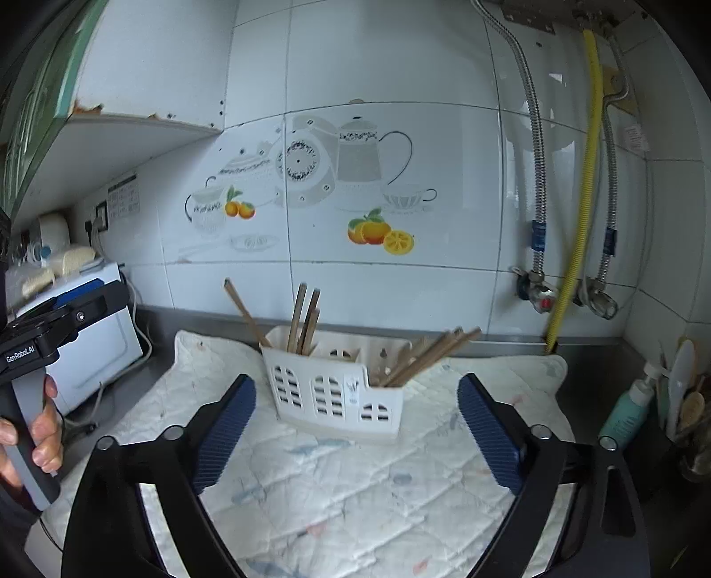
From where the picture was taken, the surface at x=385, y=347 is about 36.7 cm away.
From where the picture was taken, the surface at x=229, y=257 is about 46.7 cm away.
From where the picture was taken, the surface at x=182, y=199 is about 44.1 cm away.
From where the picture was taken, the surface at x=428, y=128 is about 32.4 cm away.
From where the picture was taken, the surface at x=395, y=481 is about 29.3 cm away.
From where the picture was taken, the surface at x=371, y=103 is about 32.5 cm away.
